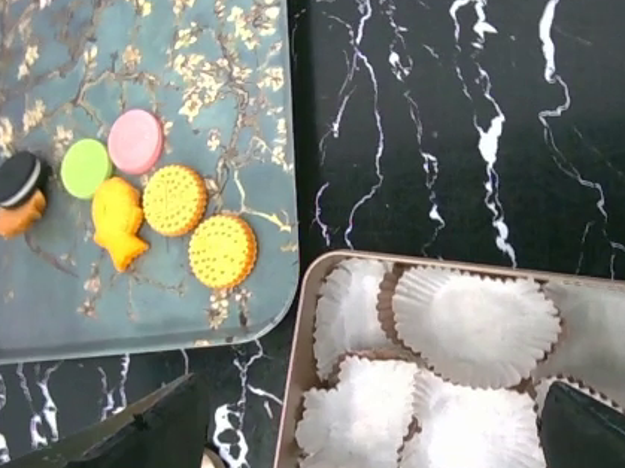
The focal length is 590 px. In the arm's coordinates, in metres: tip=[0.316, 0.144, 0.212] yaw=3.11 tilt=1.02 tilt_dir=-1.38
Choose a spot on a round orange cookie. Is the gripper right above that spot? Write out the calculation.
Round orange cookie: pixel (223, 251)
Going straight down, the gripper lands at: (486, 386)
Gap right in the image ≈ -0.167 m
Gap up in the image ≈ 0.088 m
Image right, in the arm's axes = (cos(yaw), sin(yaw)) = (cos(3.11), sin(3.11)) = (-1.000, 0.032)
Image up, in the arm's axes = (-sin(yaw), cos(yaw)) = (-0.032, -1.000)
Move = gap right × image right + gap up × image up = -0.167 × (-1.000, 0.032) + 0.088 × (-0.032, -1.000) = (0.164, -0.093) m
New position = tip + move = (0.316, 0.144) + (0.164, -0.093) = (0.480, 0.051) m
Length of the move = √(0.164² + (-0.093)²) = 0.189 m
Lined up (within 0.02 m)? 0.189 ≥ 0.02, so no
